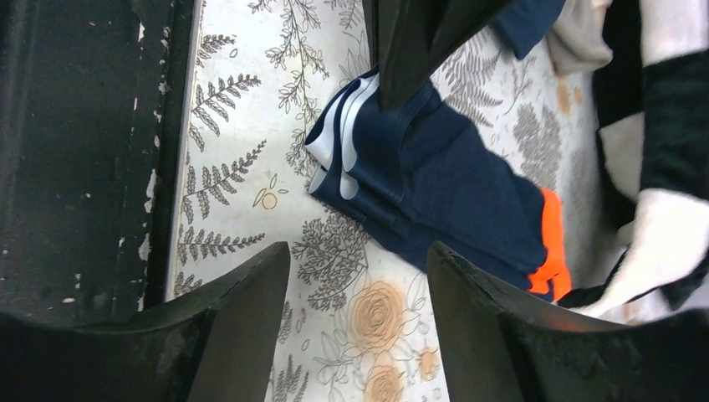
The navy fabric at (x=436, y=194) lies roughly 0.076 m from the fingertips.
